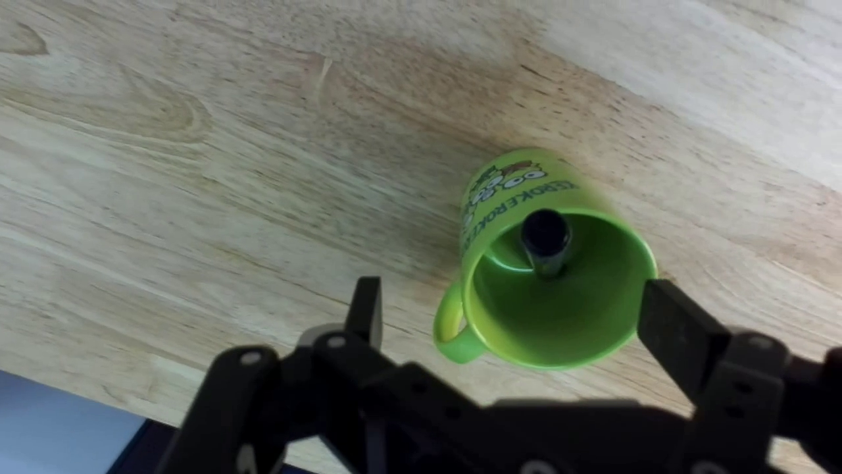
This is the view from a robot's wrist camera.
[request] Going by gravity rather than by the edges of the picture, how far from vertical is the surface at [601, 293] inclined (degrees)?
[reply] 3
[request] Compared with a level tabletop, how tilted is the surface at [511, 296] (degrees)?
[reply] 87
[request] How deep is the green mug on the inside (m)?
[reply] 0.086
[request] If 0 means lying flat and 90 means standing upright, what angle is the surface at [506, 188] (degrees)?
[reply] 89
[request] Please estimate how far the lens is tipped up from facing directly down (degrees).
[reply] 26
